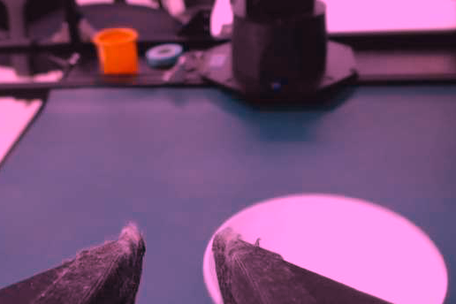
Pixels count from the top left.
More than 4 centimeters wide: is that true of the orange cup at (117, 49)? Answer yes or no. yes
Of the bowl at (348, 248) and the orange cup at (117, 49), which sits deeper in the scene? The farther one is the orange cup.
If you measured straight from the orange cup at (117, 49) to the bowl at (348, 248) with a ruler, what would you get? Best guess: 51.0 centimeters.
